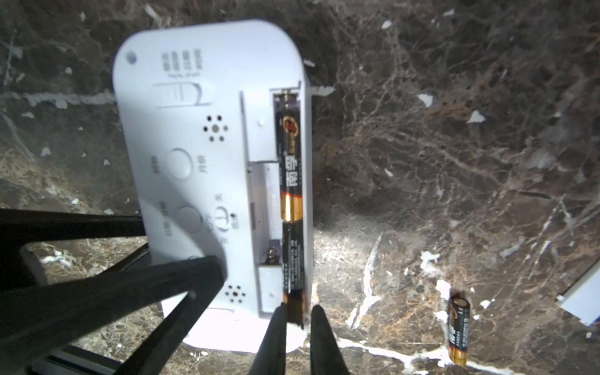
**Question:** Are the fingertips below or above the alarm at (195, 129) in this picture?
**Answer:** below

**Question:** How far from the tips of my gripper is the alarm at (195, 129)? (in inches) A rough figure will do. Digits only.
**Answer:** 3

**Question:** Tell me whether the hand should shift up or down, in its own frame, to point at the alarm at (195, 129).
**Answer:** up

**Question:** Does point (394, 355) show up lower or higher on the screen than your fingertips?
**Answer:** lower

